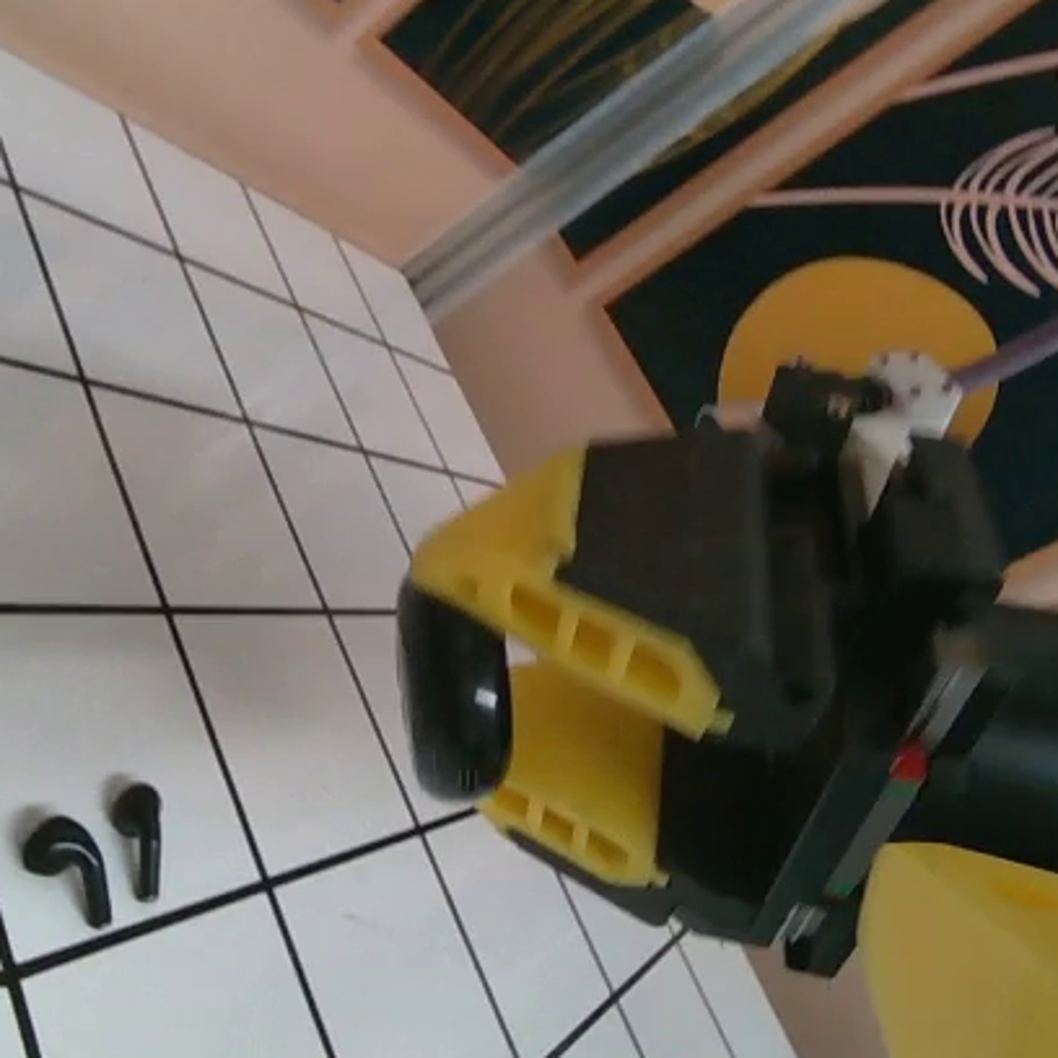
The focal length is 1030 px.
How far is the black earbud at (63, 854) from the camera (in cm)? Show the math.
Real span ≈ 2.6 cm
Opposite edges: (36, 830), (107, 894)
Span in pixels = sqrt((107 - 36)^2 + (894 - 830)^2) = 96 px
Depth = focal length * real span / span in pixels = 1030 * 2.6 / 96 = 27.9 cm
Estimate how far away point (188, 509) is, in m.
0.408
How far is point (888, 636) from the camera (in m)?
0.179
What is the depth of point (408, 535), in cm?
55.7
